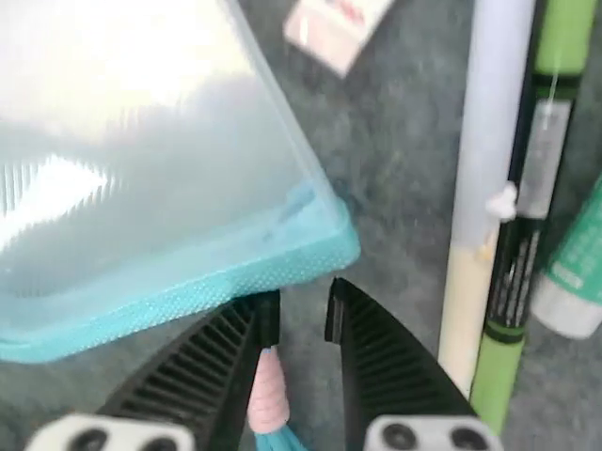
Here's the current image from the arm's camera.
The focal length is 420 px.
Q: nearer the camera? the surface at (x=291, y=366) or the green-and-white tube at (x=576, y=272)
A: the green-and-white tube at (x=576, y=272)
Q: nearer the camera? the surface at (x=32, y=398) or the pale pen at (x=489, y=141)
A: the pale pen at (x=489, y=141)
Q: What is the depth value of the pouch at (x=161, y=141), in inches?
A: 4.5 in
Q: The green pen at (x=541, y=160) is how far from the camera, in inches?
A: 4.2 in
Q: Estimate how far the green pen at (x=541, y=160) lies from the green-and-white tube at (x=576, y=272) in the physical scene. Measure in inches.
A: 1.3 in
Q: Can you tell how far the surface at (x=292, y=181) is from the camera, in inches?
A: 4.6 in
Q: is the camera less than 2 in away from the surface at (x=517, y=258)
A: no
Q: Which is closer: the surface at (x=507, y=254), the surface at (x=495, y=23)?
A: the surface at (x=495, y=23)
